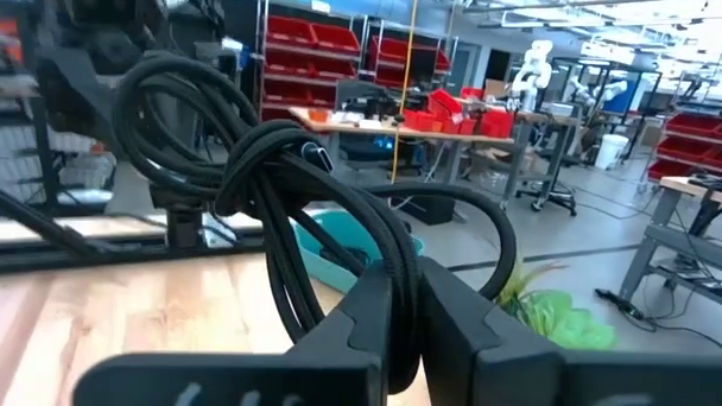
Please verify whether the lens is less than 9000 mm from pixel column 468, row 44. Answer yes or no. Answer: yes
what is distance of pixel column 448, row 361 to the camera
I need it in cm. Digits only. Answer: 6.8
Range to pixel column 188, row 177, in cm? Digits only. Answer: 12.3
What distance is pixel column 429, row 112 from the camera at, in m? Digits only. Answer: 2.976
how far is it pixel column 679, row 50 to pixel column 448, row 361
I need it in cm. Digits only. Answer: 657.7
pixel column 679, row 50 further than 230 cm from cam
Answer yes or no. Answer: yes
